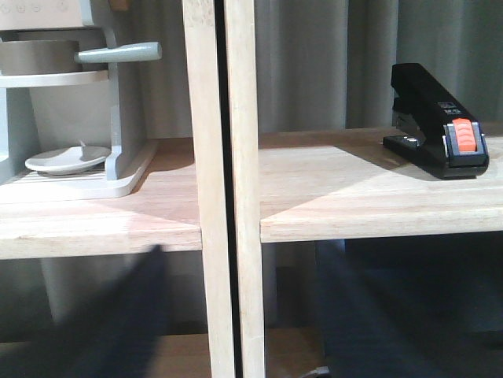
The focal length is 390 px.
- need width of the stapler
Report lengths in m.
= 0.070
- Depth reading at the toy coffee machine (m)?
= 0.422
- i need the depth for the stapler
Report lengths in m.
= 0.338
